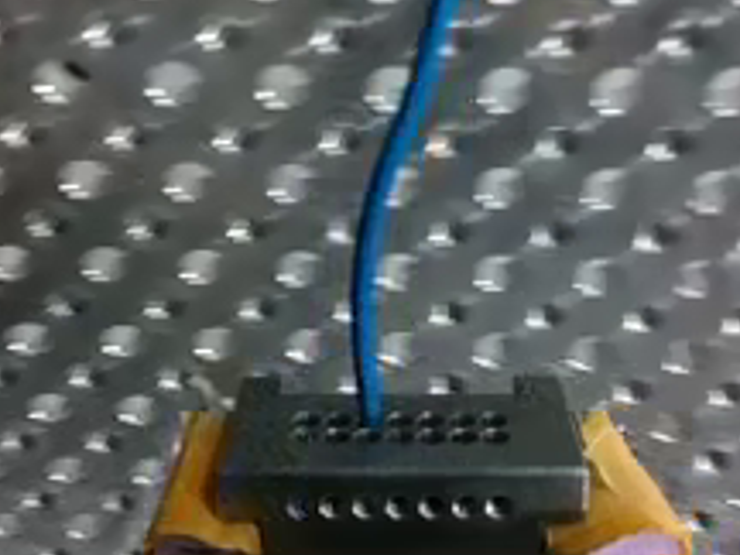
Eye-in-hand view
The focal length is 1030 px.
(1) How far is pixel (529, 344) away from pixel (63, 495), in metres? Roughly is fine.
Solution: Straight line: 0.12 m.
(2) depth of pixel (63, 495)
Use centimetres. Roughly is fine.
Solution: Close to 25 cm.
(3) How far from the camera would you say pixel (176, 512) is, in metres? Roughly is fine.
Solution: Maybe 0.11 m.
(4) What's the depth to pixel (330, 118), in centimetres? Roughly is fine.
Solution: About 19 cm.
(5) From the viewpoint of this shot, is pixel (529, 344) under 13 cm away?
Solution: No
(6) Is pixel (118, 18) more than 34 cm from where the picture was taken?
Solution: No
